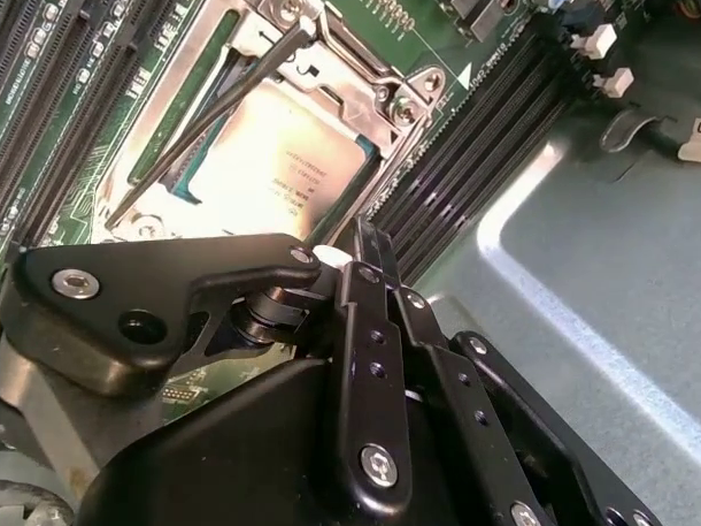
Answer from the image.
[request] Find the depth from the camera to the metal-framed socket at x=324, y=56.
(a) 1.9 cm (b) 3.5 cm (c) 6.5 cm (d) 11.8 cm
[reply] (d) 11.8 cm
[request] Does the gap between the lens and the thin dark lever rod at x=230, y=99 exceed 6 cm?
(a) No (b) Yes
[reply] (b) Yes
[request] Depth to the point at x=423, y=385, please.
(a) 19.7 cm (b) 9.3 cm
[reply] (b) 9.3 cm
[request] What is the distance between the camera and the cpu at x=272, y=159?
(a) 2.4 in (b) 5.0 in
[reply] (b) 5.0 in
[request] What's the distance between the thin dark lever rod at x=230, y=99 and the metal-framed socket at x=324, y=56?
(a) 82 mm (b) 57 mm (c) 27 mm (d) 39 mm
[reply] (c) 27 mm
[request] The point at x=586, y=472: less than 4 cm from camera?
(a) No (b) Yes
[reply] (a) No
